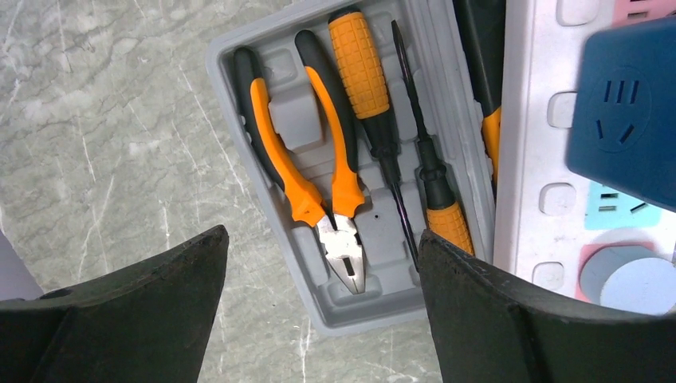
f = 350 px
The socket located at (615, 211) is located 5.5 inches from the end effector's fingertips.
